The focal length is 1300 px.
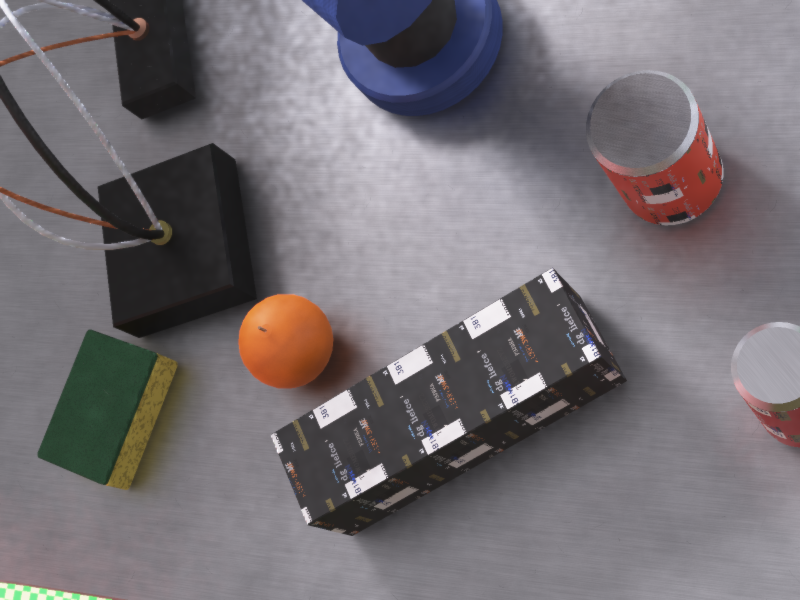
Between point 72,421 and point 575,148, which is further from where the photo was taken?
point 72,421

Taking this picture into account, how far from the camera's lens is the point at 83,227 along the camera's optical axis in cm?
113.3

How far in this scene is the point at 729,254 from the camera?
0.909 meters

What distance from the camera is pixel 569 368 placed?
0.851m

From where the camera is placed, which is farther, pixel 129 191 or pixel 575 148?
pixel 129 191

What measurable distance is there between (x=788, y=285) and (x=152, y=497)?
514mm

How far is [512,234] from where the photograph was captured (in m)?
0.976

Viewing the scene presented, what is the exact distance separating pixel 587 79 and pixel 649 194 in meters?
0.155

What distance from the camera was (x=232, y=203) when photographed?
1.055 metres

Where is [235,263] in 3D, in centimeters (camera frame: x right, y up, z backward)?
(-13.0, 2.9, -102.6)

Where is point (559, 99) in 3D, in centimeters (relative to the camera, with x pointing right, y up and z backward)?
(12.2, 15.3, -99.1)

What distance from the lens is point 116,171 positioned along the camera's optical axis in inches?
44.72

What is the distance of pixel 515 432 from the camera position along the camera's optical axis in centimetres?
90.7

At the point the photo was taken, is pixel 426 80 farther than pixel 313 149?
No

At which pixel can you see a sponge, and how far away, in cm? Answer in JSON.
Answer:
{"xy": [107, 410], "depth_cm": 102.8}

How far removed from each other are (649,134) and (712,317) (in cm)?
14.7

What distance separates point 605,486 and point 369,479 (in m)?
0.164

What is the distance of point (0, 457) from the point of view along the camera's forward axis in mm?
1102
